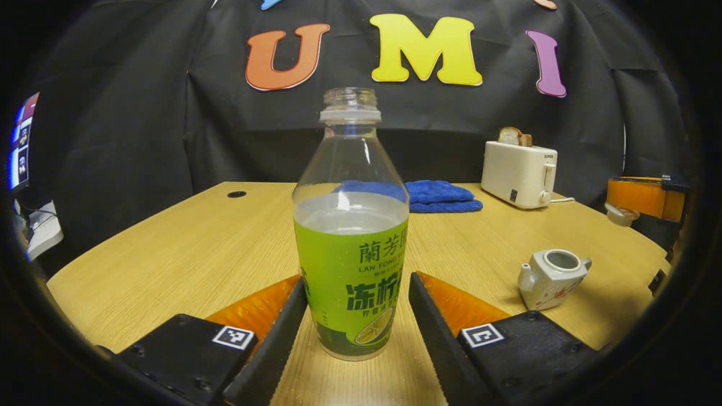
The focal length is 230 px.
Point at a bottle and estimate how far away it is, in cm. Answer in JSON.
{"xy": [348, 194], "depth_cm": 10.3}
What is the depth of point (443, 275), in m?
0.223
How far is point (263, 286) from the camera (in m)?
0.212
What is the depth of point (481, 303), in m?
0.093
